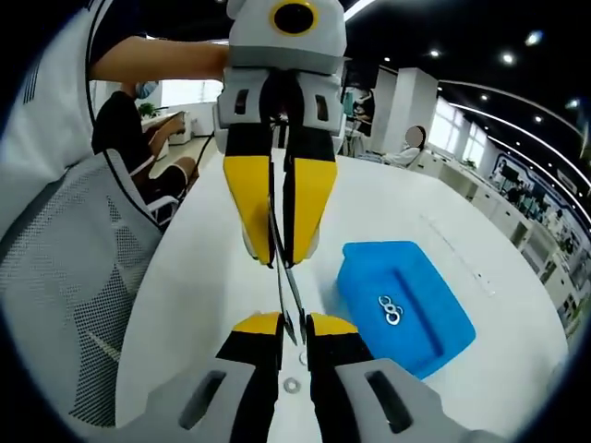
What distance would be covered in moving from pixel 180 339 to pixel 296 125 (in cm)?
20.5

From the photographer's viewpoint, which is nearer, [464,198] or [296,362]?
[296,362]

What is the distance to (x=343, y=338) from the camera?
7.5 centimetres

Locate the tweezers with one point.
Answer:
(283, 268)

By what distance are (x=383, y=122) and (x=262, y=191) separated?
4.775m

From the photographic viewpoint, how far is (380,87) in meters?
3.274

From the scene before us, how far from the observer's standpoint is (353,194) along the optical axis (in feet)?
1.556

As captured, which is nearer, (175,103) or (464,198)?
(464,198)

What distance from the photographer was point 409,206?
0.485 meters

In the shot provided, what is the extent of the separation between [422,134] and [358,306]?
2.080 meters

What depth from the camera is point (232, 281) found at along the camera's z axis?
0.707ft

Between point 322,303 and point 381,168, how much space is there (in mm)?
734

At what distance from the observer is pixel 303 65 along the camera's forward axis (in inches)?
3.88

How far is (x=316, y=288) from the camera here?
22.8 cm

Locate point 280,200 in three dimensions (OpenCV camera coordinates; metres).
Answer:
(-0.035, -0.051, 0.389)

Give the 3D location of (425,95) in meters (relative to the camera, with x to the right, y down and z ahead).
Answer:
(2.646, -2.712, 2.713)

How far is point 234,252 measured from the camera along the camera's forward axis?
255mm

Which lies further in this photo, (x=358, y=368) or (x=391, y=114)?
(x=391, y=114)
